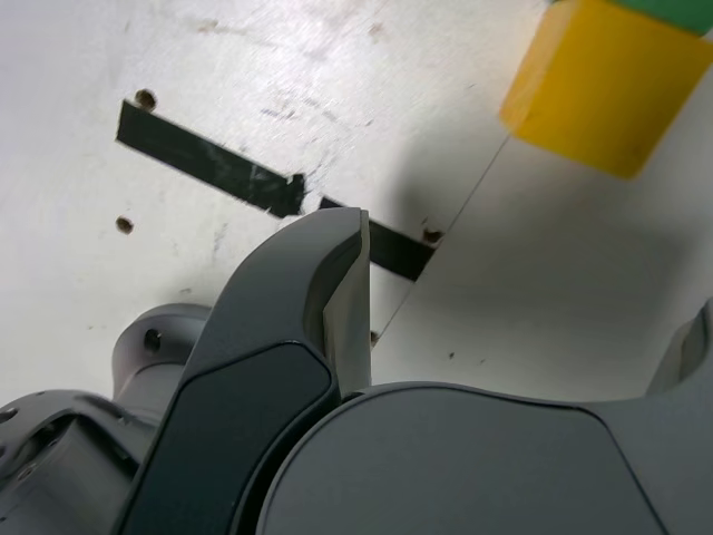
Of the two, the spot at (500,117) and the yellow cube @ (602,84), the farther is the spot at (500,117).
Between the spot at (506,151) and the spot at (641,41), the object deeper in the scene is the spot at (506,151).
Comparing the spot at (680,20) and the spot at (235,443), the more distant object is the spot at (680,20).
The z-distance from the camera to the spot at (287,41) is 16.6 centimeters.
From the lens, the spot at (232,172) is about 19.5 centimeters away.
